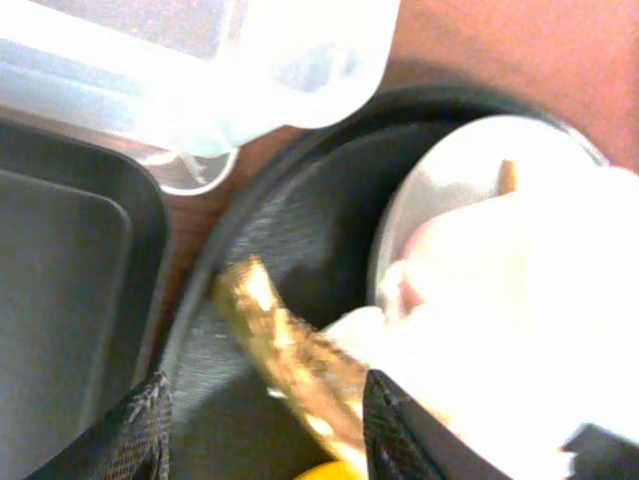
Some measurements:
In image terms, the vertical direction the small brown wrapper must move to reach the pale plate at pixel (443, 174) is up.
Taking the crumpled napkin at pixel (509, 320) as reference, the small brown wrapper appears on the left side in the photo.
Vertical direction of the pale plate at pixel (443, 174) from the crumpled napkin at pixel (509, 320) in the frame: up
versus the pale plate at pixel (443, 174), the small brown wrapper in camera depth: closer
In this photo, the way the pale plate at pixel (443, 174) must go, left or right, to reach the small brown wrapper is left.
